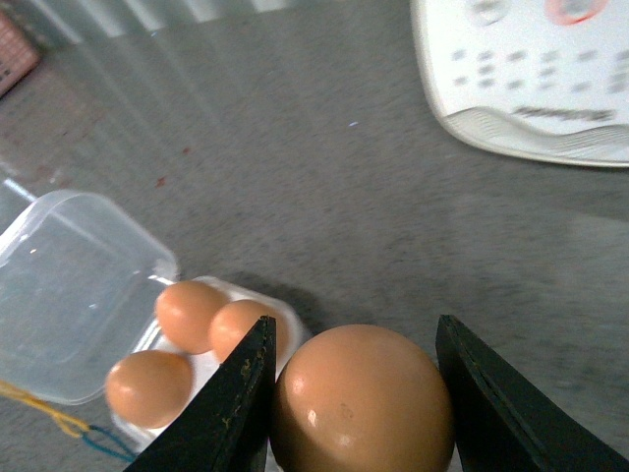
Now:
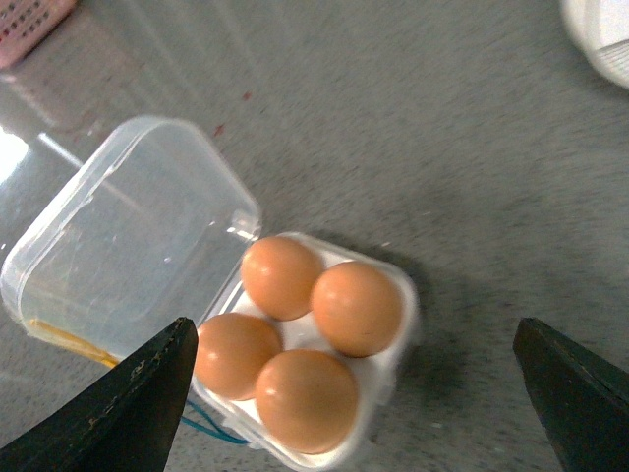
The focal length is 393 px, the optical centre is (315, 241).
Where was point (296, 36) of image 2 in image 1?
[232, 95]
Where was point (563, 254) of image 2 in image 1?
[428, 284]
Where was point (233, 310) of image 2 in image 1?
[155, 347]
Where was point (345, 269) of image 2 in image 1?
[236, 306]
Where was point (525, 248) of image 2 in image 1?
[400, 280]
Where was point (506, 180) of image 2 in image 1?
[390, 222]
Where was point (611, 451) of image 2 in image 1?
on the gripper
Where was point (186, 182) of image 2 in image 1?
[104, 239]
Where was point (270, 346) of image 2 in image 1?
[180, 377]
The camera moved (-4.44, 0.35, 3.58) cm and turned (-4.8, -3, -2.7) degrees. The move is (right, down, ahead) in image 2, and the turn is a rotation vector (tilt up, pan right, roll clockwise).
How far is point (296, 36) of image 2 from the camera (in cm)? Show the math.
In image 1: (232, 95)
Lens distortion: small
Without the rotation = (232, 95) rotated by (4.8, 3, 2.7) degrees = (259, 54)
Shift in x = 259 - 296 = -37 px
Pixels from centre = 259 - 315 = -56 px
Depth = (focal length × move right - pixels from centre × move ahead) / shift = (393 × (-4.44) - (-56) × 3.58) / (-37) = (-1744.92 - (-200.48)) / (-37) = -1544.44 / (-37) = 41.7 cm
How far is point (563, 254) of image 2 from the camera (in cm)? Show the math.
In image 1: (428, 284)
Lens distortion: small
Without the rotation = (428, 284) rotated by (4.8, 3, 2.7) degrees = (448, 257)
Shift in x = 448 - 563 = -115 px
Pixels from centre = 448 - 315 = 133 px
Depth = (focal length × move right - pixels from centre × move ahead) / shift = (393 × (-4.44) - 133 × 3.58) / (-115) = (-1744.92 - 476.14) / (-115) = -2221.06 / (-115) = 19.3 cm
